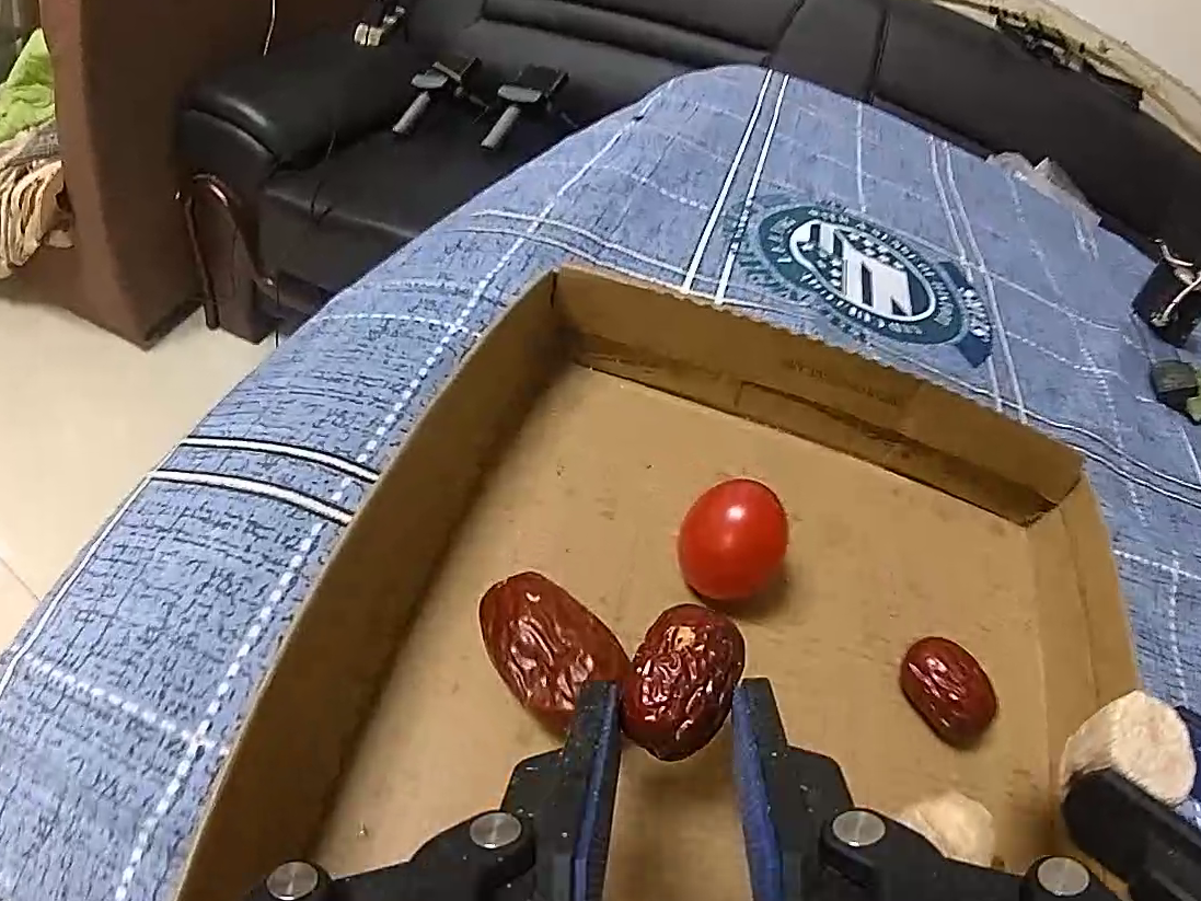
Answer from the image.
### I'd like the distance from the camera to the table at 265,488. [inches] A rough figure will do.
6 in.

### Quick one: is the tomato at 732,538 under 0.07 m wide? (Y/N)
Y.

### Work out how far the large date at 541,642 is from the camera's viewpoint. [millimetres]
140 mm.

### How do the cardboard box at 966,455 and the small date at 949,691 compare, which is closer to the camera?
The small date.

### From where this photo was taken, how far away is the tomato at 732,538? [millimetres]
166 mm.

